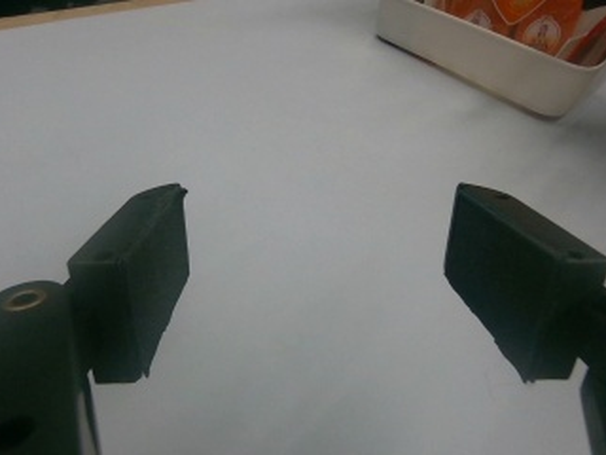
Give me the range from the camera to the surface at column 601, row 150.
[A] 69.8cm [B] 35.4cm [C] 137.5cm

[B] 35.4cm

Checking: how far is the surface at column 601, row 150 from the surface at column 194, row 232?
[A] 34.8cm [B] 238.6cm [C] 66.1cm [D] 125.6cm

[A] 34.8cm

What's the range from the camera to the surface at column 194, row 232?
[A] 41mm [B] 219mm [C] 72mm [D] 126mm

[B] 219mm

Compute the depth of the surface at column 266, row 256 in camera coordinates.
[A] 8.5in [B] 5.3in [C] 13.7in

[A] 8.5in

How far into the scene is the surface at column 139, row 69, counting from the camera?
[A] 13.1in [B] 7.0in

[A] 13.1in

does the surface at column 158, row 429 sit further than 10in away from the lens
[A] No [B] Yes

[A] No

